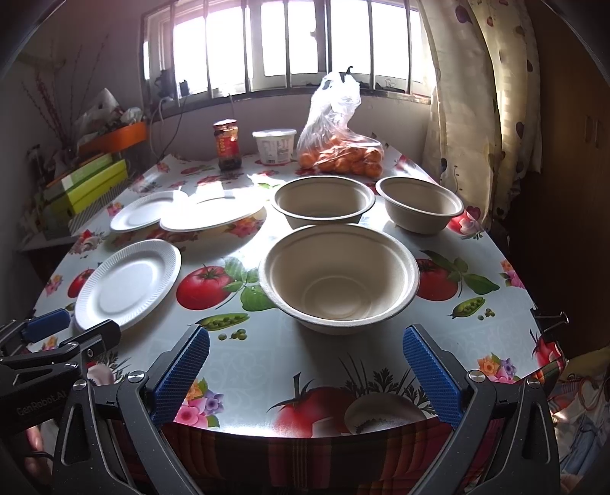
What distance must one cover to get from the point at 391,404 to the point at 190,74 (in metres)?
1.040

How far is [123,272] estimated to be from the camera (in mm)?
260

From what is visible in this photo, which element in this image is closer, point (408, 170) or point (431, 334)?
point (431, 334)

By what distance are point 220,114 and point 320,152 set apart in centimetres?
44.2

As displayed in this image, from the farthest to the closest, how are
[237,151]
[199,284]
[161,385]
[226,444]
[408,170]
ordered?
[237,151], [408,170], [199,284], [226,444], [161,385]

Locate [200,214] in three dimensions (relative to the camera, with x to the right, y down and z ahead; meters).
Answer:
(-0.179, -0.076, 0.372)

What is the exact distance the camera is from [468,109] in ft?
1.296

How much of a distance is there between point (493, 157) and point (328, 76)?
1.490ft

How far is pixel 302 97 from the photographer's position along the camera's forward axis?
0.647 m

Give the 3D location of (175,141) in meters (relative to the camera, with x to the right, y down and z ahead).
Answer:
(-0.483, -0.441, 0.706)

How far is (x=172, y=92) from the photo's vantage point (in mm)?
615

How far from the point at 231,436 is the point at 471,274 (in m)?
0.295

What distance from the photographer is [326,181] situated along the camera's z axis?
336mm

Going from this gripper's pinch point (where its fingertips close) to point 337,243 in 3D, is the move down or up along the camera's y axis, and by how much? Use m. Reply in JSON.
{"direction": "up", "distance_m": 0.053}

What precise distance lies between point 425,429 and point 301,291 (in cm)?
16.5

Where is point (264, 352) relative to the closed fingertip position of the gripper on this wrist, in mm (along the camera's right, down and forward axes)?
(-33, 39, 48)

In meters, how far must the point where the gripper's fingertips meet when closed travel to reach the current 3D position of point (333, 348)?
0.064

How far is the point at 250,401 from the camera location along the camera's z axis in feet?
0.469

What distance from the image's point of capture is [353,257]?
0.773 ft

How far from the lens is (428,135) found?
2.128 ft

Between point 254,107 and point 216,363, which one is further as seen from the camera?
point 254,107

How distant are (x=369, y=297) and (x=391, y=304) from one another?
35mm

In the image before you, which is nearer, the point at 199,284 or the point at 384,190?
the point at 199,284

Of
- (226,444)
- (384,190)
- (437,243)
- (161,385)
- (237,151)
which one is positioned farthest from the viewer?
(237,151)

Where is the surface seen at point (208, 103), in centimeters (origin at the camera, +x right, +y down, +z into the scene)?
(-33.9, -55.3, 64.7)

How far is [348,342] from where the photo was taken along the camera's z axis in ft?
0.596

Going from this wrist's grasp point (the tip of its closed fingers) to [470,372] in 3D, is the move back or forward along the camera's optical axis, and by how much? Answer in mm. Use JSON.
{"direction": "back", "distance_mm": 67}
